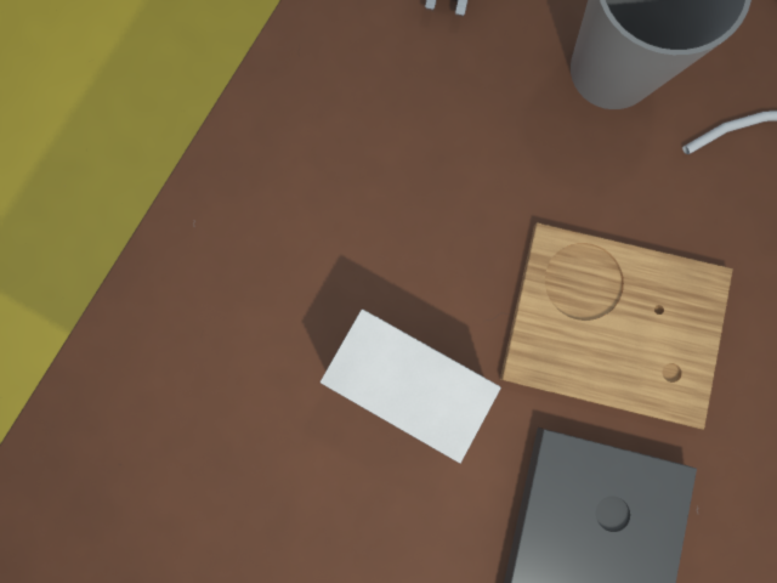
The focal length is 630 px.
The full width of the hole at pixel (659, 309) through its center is 7 mm.
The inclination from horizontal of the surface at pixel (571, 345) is 0 deg.
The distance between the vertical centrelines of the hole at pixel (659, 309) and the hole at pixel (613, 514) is 137 mm.
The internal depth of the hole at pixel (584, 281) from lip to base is 4 mm.
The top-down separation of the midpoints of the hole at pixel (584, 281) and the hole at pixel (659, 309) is 53 mm.
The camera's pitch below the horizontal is 83 deg.
